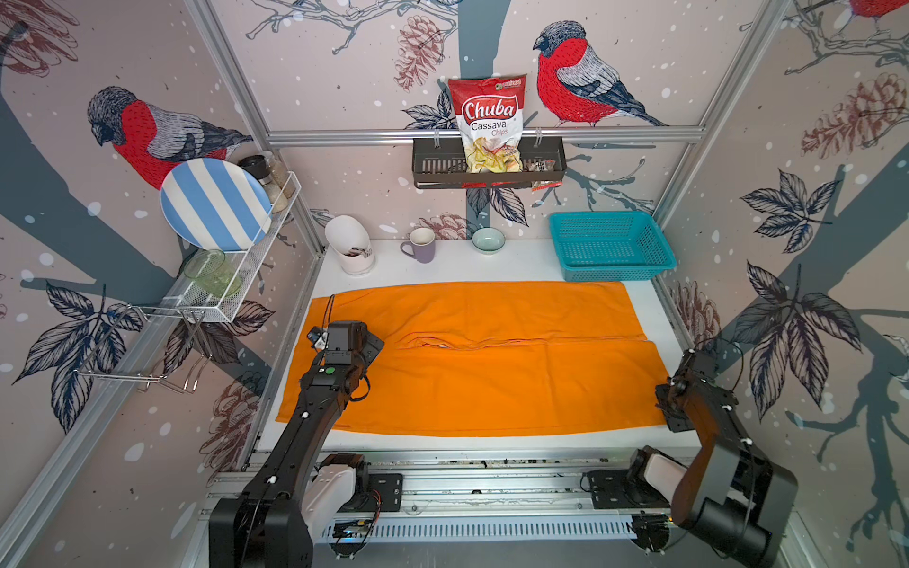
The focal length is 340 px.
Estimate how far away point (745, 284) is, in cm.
83.3
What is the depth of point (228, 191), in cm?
76.1
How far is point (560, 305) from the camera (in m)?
1.074
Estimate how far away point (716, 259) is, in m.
0.932
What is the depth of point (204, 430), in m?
0.747
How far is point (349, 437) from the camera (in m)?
0.831
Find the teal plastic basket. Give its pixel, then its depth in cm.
(603, 245), 123.5 cm
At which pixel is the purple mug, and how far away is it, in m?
(422, 240), 1.170 m
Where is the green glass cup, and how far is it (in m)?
(210, 266), 0.720 m
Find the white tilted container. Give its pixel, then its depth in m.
(349, 238), 1.099 m
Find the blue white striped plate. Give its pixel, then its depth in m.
(220, 207), 0.748 m
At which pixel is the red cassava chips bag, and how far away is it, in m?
(490, 110), 0.813 m
